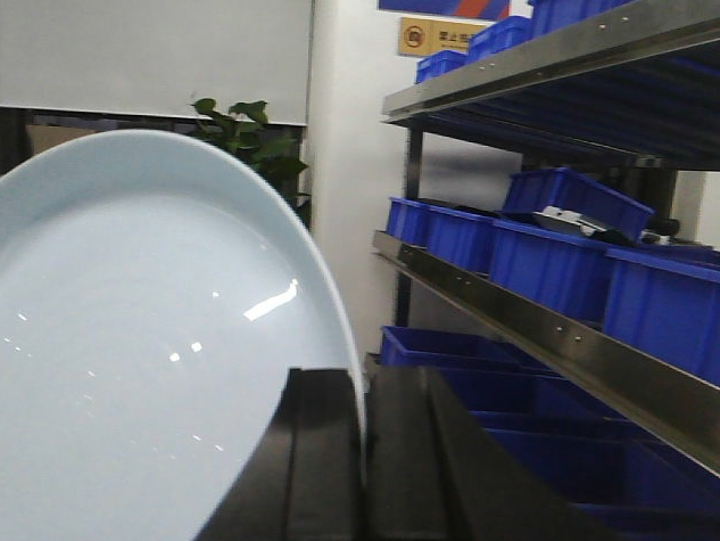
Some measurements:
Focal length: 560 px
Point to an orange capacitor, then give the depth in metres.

No orange capacitor in view, so I can't say.

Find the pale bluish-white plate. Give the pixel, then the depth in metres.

[143, 338], 0.154 meters

